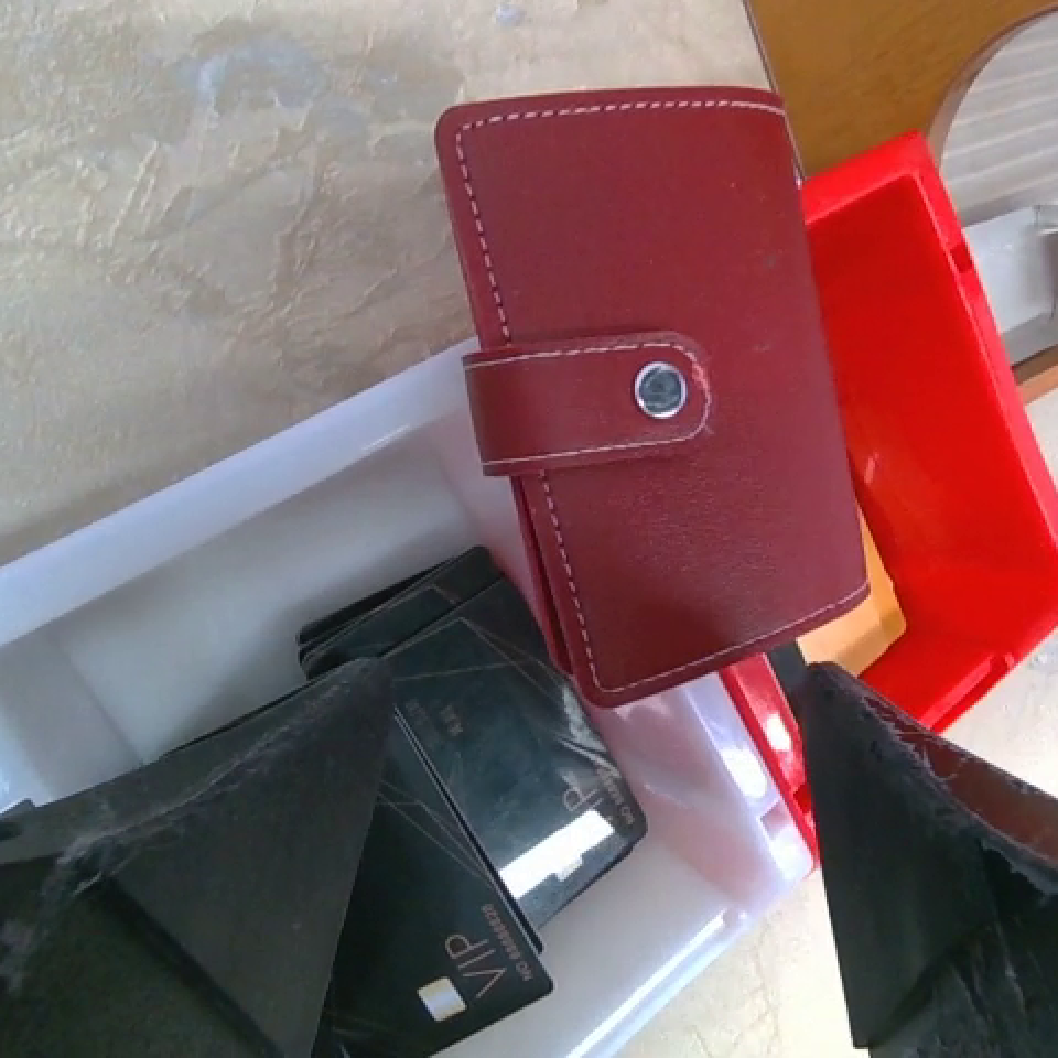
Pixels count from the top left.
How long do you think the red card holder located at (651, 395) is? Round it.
10 cm
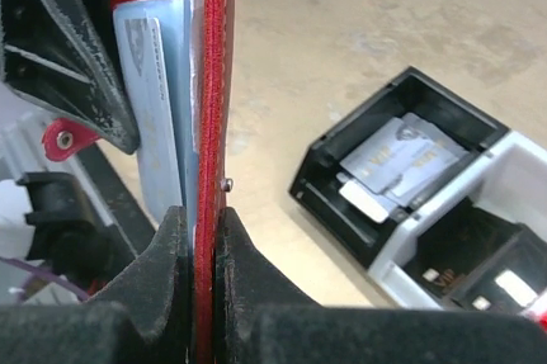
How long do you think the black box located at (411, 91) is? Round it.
18 cm
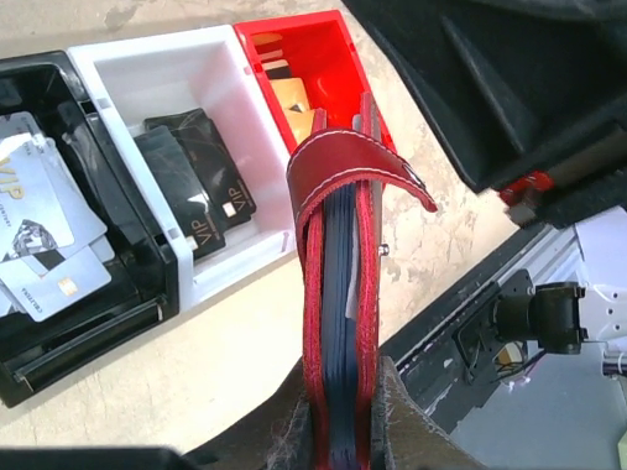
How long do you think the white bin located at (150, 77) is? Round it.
18 cm
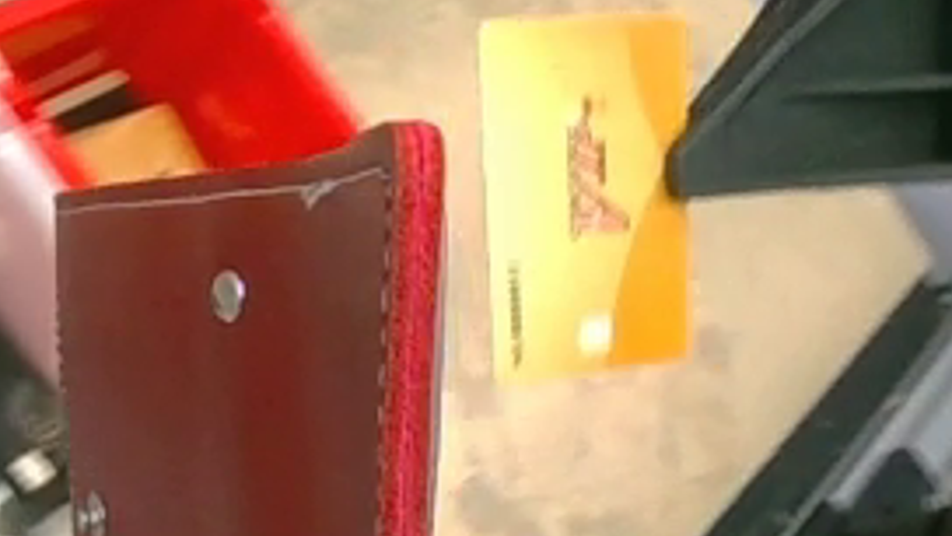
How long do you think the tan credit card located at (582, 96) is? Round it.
8 cm
